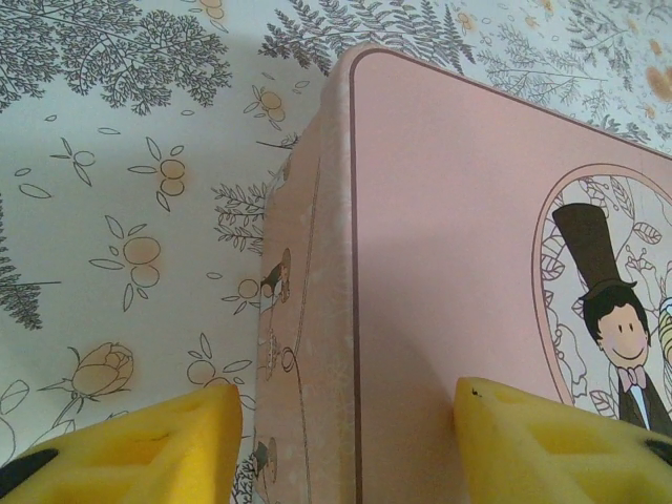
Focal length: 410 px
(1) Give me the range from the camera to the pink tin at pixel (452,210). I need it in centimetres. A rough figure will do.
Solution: It's about 11 centimetres away.
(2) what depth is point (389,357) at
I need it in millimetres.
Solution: Roughly 92 millimetres from the viewpoint.
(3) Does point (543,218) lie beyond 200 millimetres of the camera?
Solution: No
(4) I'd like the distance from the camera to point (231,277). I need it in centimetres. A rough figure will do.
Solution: About 17 centimetres from the camera.
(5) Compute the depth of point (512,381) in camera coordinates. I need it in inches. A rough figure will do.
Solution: Close to 4 inches.
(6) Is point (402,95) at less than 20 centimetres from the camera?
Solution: Yes
